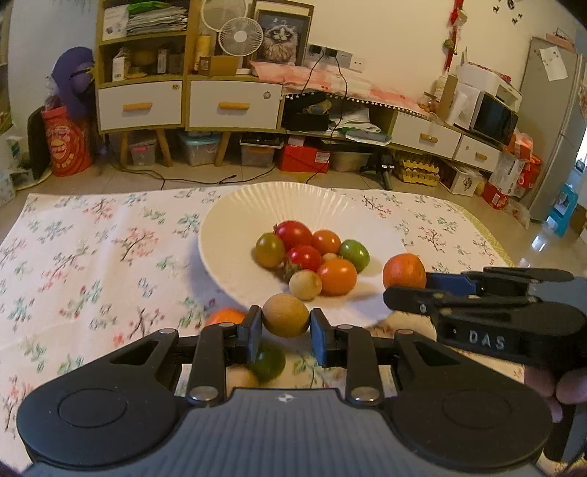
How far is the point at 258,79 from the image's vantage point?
35.95 inches

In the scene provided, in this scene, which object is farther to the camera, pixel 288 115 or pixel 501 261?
pixel 288 115

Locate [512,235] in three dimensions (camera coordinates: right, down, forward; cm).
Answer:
(140.1, -9.8, 125.2)

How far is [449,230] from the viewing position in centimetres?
39.9

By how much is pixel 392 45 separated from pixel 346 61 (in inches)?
11.78

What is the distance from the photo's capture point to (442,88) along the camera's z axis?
1131 mm

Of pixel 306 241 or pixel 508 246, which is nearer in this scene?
pixel 306 241

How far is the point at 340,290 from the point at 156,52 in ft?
4.017

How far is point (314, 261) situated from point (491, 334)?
16.9cm

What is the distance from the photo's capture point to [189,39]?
29.82 inches

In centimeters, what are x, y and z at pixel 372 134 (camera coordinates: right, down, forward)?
(38.6, -51.7, 109.5)

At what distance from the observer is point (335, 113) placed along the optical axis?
3.616 ft

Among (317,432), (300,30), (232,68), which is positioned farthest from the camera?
(300,30)

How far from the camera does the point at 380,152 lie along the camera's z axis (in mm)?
1231

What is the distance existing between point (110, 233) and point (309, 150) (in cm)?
103.5

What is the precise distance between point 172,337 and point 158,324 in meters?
0.142

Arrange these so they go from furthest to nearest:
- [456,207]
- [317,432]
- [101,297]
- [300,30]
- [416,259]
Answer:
[300,30] → [456,207] → [101,297] → [416,259] → [317,432]

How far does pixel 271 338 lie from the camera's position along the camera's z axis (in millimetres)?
223

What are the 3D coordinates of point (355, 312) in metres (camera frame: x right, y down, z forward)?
(0.058, 0.050, 0.216)

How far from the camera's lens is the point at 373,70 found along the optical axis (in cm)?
117.0

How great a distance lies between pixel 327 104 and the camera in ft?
3.306

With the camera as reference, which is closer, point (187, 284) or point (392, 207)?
point (187, 284)

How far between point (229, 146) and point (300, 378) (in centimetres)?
112.8
